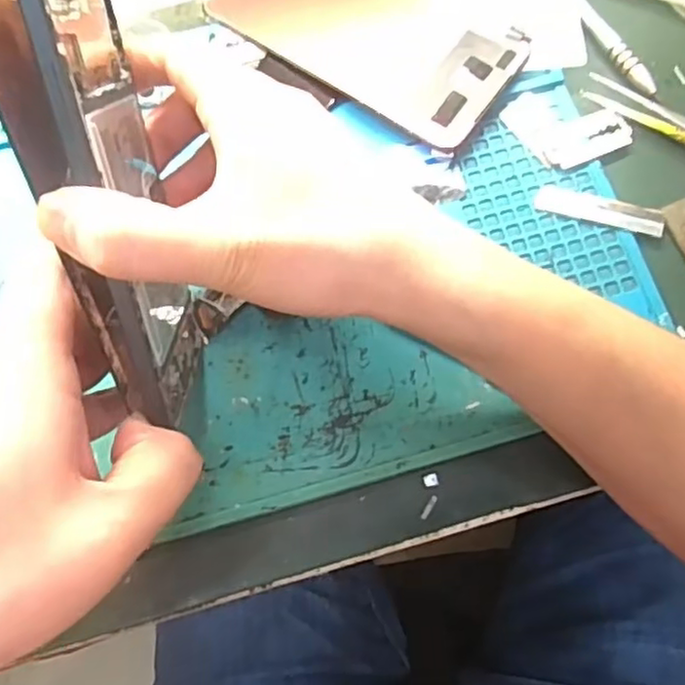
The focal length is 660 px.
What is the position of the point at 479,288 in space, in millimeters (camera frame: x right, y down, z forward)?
(42, -16, 197)

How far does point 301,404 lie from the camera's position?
0.943ft

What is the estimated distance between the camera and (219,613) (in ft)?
1.552

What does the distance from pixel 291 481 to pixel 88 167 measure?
0.147 meters

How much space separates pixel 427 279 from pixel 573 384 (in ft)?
0.192

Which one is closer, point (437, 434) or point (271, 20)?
point (437, 434)

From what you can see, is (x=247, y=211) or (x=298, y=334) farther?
(x=298, y=334)

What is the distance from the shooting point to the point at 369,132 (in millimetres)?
319

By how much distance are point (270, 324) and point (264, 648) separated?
0.274 meters

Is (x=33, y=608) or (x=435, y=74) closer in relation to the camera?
(x=33, y=608)

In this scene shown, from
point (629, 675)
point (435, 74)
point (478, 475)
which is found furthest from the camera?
point (629, 675)

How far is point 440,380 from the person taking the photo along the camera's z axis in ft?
0.929

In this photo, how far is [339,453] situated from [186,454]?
8.4 cm

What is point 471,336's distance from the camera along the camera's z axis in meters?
0.204

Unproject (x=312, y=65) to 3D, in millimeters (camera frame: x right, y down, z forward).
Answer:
(-15, -141, 331)

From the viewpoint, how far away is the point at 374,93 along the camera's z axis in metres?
0.320

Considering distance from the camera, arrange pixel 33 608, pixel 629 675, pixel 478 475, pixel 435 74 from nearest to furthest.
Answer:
pixel 33 608 → pixel 478 475 → pixel 435 74 → pixel 629 675

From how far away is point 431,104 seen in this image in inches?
12.20

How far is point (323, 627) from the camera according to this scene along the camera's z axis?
1.601ft

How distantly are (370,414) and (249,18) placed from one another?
0.724 feet

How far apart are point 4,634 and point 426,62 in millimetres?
287

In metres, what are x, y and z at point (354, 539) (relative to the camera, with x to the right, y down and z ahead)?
(0.005, 0.080, 0.271)

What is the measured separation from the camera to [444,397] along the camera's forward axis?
281 mm
